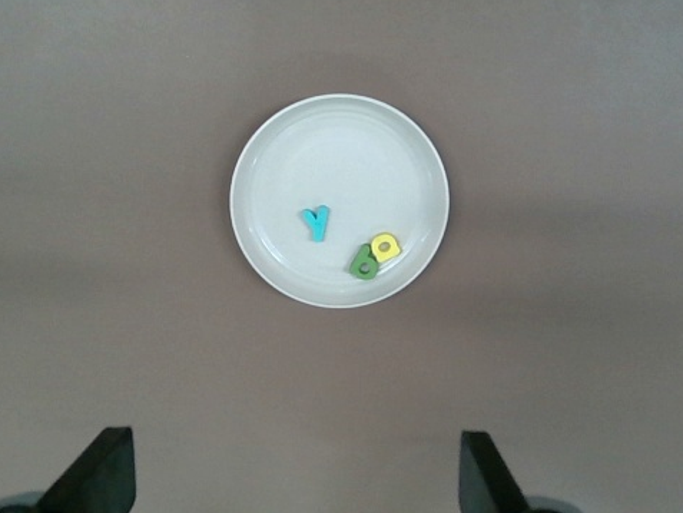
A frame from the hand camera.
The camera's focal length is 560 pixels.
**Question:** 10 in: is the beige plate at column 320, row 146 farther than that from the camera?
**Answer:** Yes

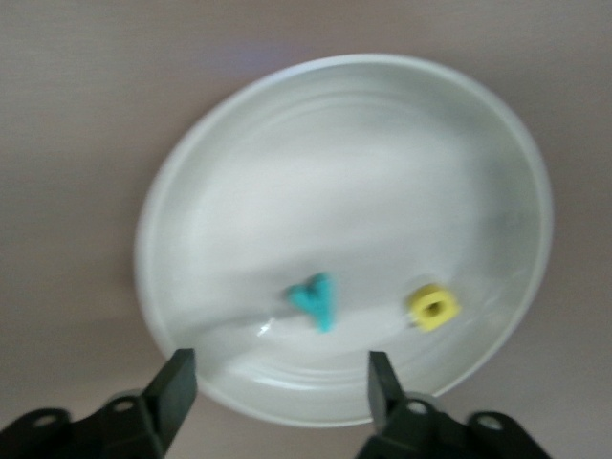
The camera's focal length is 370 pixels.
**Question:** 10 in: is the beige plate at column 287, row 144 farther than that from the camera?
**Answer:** No

